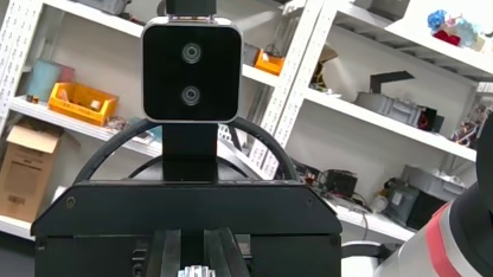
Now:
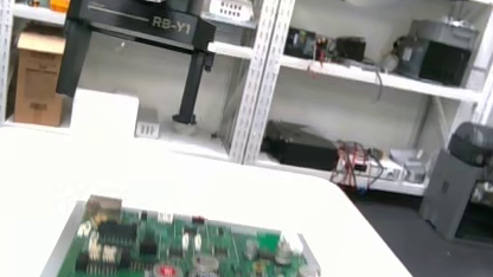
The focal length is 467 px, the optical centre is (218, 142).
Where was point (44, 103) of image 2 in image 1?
[23, 197]
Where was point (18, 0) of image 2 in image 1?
[18, 94]
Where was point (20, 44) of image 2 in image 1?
[10, 137]
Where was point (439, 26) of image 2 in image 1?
[430, 178]
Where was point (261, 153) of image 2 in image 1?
out of view
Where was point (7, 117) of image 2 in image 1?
out of view
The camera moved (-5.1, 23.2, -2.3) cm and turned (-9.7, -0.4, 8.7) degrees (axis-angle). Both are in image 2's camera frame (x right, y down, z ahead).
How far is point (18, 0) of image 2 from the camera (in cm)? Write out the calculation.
Match in image 1: (18, 94)
Lens distortion: small
Corrected for the turn = (18, 94) rotated by (9.7, 0.4, -8.7) degrees = (5, 44)
Shift in y = 44 - 0 = 44 px
Pixels from centre = 44 - 142 = -98 px
Depth = (focal length * move down - pixels from centre * move ahead) / shift = (467 * 23.2 - (-98) * (-2.3)) / 44 = (10834.4 - 225.4) / 44 = 10609 / 44 = 241.1 cm
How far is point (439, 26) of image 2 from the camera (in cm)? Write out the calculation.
Match in image 1: (430, 178)
Lens distortion: small
Corrected for the turn = (430, 178) rotated by (9.7, 0.4, -8.7) degrees = (432, 66)
Shift in y = 66 - 26 = 40 px
Pixels from centre = 66 - 142 = -76 px
Depth = (focal length * move down - pixels from centre * move ahead) / shift = (467 * 23.2 - (-76) * (-2.3)) / 40 = (10834.4 - 174.8) / 40 = 10659.6 / 40 = 266.5 cm
